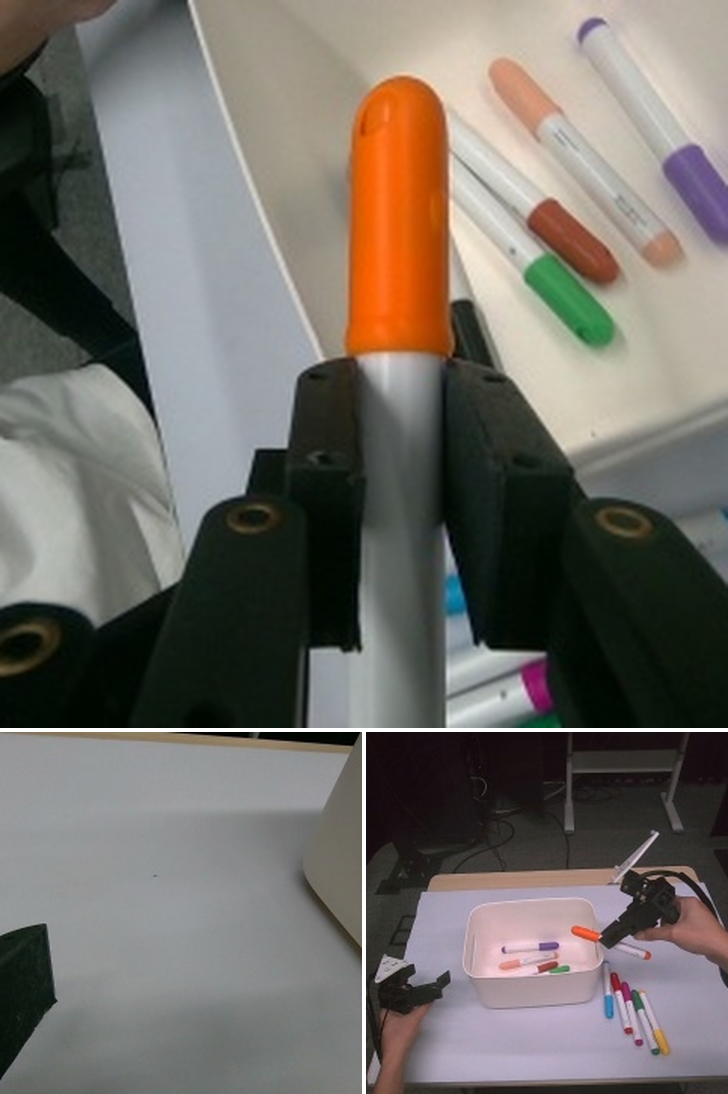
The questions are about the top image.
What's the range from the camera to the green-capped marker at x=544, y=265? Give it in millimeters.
around 289 mm
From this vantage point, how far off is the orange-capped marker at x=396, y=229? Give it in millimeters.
around 104 mm
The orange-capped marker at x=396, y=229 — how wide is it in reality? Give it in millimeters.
around 16 mm
